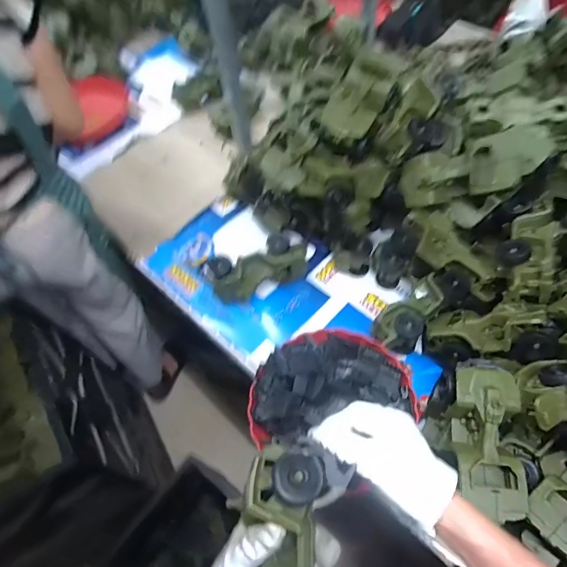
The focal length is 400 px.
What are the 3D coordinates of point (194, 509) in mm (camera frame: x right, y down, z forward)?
(-230, 594, 1014)

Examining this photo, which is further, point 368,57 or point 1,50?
point 368,57

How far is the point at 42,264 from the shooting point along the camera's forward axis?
30.89 inches

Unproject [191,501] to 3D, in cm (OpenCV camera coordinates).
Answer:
(-23.8, 57.1, 101.1)

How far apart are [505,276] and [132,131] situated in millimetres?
951

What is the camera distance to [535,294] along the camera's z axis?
1.716ft

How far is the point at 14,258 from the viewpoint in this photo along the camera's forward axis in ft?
2.432

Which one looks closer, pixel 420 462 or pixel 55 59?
pixel 420 462

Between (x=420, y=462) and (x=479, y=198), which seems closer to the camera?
(x=420, y=462)

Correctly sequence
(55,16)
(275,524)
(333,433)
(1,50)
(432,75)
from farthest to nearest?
(55,16) → (432,75) → (1,50) → (333,433) → (275,524)

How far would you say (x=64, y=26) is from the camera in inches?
45.29

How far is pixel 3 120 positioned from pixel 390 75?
0.584 metres

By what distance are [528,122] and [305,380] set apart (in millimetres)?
544

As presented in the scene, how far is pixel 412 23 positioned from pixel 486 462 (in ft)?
3.588

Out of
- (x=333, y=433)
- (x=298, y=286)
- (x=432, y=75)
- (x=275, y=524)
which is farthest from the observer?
(x=298, y=286)

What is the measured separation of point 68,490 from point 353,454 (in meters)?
0.668

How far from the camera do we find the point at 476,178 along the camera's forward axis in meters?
0.596

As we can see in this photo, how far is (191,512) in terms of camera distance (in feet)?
3.331

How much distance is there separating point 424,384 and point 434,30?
983 millimetres

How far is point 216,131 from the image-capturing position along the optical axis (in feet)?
3.269

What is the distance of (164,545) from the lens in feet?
3.267

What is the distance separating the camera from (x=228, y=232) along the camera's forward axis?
0.849 m

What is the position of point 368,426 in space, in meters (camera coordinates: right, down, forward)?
(0.078, 0.132, 0.354)
